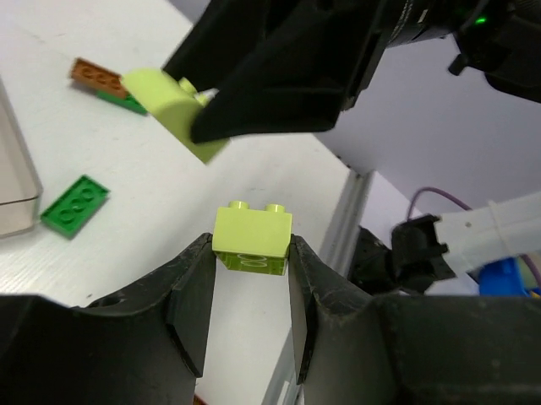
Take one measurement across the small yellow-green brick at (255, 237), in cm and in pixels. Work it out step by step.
Physical span ≈ 3.1 cm
Edge pixels: (213, 233), (289, 241)
Span in pixels = √((289 − 213)² + (241 − 233)²) = 76 px
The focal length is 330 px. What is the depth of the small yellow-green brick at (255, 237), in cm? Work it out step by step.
Distance from the camera = focal length × physical span / span in pixels = 330 × 3.1 / 76 = 13.5 cm
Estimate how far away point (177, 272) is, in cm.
9.8
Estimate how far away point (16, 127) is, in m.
0.30
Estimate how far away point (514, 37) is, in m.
0.19
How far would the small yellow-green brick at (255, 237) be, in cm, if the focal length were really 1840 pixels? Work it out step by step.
Distance from the camera = focal length × physical span / span in pixels = 1840 × 3.1 / 76 = 75.1 cm
